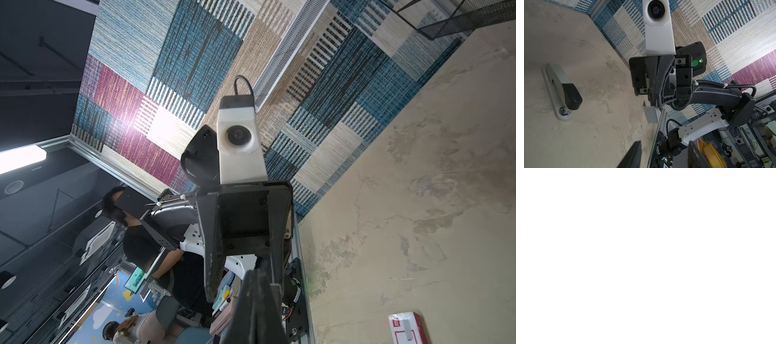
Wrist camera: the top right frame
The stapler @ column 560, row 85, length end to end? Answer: 0.14 m.
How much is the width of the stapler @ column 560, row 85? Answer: 0.07 m.
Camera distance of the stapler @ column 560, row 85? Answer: 0.27 m.
